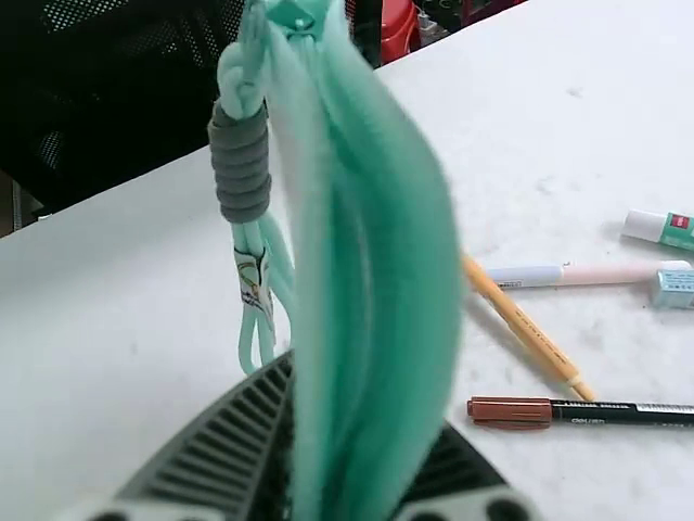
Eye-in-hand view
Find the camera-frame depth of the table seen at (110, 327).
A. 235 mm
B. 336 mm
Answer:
B
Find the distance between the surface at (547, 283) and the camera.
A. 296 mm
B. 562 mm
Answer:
A
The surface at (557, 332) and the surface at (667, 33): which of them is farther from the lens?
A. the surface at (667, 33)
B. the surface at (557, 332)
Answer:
A
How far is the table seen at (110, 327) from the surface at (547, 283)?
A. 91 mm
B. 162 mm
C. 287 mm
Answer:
C
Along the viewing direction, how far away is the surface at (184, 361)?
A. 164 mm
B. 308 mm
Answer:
B
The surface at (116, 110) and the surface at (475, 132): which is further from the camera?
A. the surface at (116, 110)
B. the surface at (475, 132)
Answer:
A
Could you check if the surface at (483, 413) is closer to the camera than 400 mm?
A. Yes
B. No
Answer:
A
